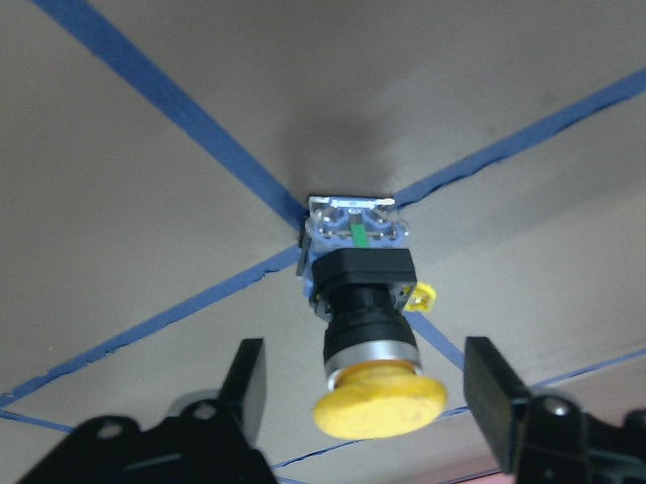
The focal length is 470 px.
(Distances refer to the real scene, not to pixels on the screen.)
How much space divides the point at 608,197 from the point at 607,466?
0.408ft

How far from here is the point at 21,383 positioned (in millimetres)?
254

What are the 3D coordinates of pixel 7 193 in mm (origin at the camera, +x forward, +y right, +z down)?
(153, -106, -15)

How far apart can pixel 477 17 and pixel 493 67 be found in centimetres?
1.7

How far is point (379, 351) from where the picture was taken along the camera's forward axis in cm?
12.8

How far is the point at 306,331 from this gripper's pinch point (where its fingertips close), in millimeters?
89

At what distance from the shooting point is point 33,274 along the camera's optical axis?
186mm

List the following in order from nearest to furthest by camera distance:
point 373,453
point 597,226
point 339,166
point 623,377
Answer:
1. point 339,166
2. point 597,226
3. point 623,377
4. point 373,453

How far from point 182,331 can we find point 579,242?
7.47 inches

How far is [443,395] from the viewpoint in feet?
0.430

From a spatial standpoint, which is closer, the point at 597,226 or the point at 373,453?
the point at 597,226

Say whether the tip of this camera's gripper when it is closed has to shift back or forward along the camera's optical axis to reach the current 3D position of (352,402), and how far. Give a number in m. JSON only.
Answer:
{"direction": "back", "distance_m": 0.035}

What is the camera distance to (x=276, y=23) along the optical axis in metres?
0.121

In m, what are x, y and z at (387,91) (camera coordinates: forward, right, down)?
(0.140, 0.017, -0.044)

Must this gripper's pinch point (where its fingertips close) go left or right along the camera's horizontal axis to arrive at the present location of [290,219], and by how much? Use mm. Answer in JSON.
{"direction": "left", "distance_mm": 27}

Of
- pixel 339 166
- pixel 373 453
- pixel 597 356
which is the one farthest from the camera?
pixel 373 453

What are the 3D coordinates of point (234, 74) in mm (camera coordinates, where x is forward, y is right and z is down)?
(130, -27, -46)

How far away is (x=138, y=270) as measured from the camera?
0.191 metres

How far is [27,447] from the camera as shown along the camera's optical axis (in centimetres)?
32.6

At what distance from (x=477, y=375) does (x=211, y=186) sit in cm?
10.4

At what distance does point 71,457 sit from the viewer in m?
0.091

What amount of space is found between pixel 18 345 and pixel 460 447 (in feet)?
1.253

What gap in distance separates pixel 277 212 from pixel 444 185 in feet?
0.204

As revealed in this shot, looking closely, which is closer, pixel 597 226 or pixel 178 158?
pixel 178 158

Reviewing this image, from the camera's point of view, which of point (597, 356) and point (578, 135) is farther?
point (597, 356)

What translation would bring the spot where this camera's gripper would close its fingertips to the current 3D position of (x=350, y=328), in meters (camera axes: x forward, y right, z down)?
(-0.024, -0.006, -0.013)

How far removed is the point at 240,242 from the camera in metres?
0.185
